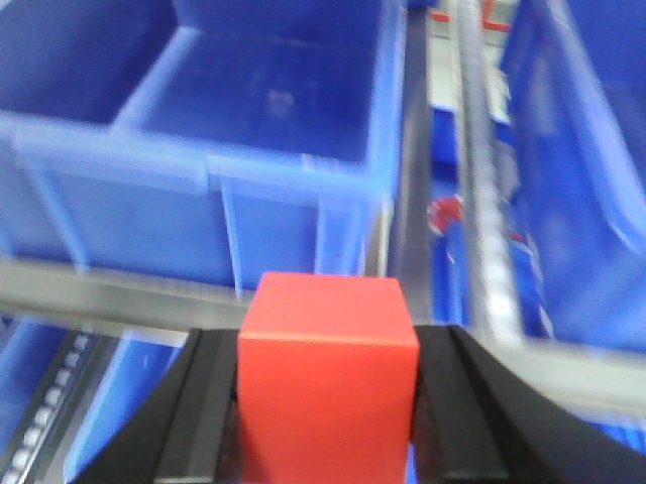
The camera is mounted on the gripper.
Question: Say which is nearer to the lens: the red cube at 328,383 or the steel shelf rail at 121,292.
Answer: The red cube

Question: Say which is nearer to the lens: the point at 405,165 or the point at 122,317.
Answer: The point at 122,317

Question: Say which is nearer to the lens: the point at 391,458 or the point at 425,21.
Answer: The point at 391,458

Question: Say which is nearer to the lens: the point at 294,43 or the point at 402,411.
Answer: The point at 402,411

Question: Length of the straight line joining the steel shelf rail at 121,292 and the point at 405,165 in millimetres? Roughly is fine.
Answer: ~307 millimeters

